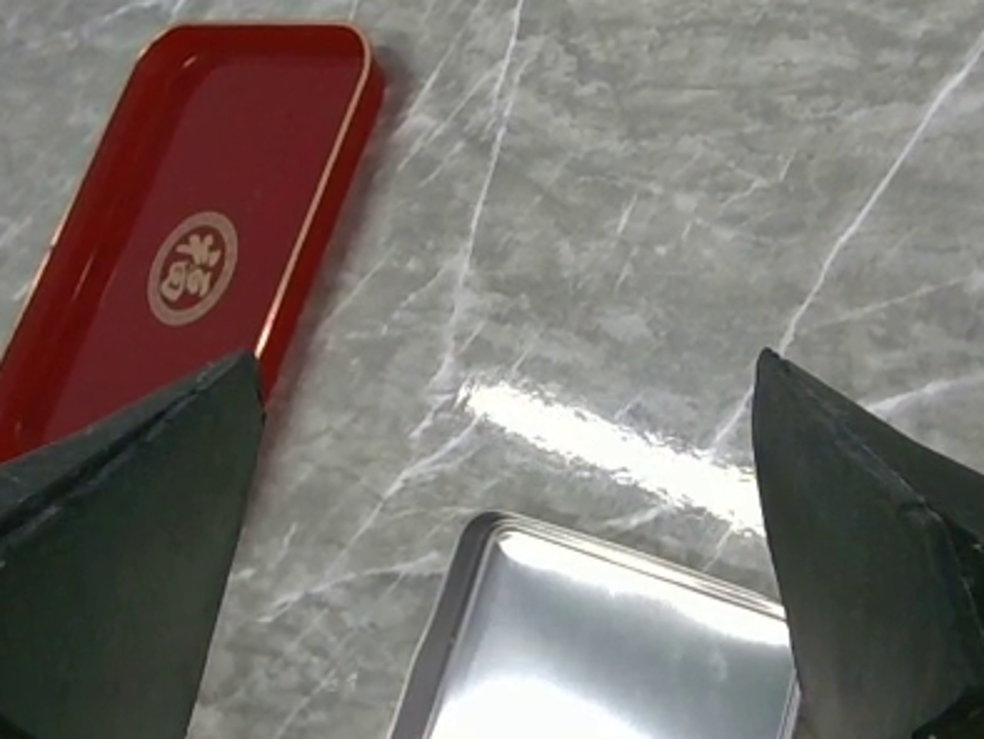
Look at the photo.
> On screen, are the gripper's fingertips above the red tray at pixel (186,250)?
no
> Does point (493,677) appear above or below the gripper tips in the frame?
below
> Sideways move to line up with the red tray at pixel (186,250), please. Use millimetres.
161 millimetres to the left
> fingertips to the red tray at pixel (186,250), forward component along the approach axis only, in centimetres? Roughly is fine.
roughly 21 centimetres
